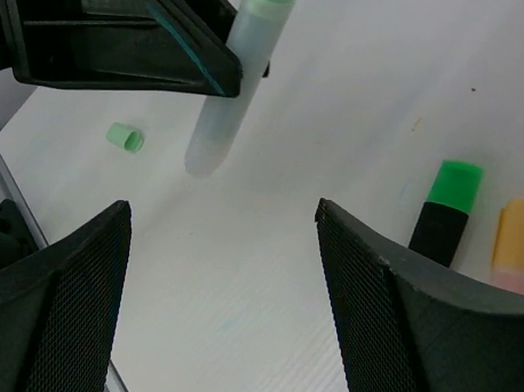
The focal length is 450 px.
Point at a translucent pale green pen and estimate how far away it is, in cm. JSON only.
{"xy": [268, 1], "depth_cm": 13.4}
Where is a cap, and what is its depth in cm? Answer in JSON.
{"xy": [455, 184], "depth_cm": 28.1}
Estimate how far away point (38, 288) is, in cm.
8.0
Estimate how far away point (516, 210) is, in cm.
25.5
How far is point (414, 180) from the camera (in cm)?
31.1
